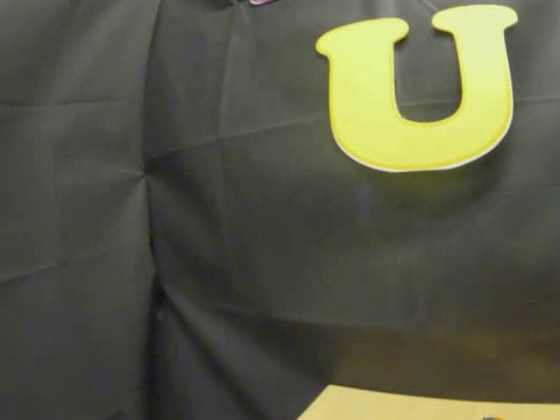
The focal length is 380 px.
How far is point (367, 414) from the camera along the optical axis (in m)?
0.54

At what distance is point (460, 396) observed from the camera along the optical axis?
20.51 inches

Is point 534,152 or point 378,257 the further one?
point 378,257

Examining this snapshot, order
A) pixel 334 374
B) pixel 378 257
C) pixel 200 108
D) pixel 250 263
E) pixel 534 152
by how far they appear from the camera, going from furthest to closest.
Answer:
pixel 200 108
pixel 250 263
pixel 334 374
pixel 378 257
pixel 534 152

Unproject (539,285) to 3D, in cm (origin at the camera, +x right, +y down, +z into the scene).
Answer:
(38.8, 12.4, 44.6)

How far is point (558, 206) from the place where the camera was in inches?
17.23

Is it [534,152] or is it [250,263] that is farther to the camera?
[250,263]

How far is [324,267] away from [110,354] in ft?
1.67

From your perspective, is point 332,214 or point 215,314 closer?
point 332,214

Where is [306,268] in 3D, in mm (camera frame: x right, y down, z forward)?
(48, 122, 679)

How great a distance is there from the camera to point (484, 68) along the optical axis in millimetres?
513

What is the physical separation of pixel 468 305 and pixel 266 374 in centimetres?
49.0

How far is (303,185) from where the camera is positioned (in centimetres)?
68.2

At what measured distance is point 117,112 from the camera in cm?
82.7

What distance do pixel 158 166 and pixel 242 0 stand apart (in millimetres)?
522

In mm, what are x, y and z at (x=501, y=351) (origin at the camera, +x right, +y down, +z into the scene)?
(350, 261, 477)

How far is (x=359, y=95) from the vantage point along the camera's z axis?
62.9cm

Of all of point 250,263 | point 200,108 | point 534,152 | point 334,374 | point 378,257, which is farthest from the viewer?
point 200,108

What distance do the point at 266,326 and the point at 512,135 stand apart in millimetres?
627

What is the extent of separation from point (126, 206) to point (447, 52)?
29.79 inches

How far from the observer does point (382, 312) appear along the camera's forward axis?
595 millimetres

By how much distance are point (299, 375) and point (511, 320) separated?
457 millimetres

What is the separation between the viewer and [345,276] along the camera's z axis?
63.5 cm
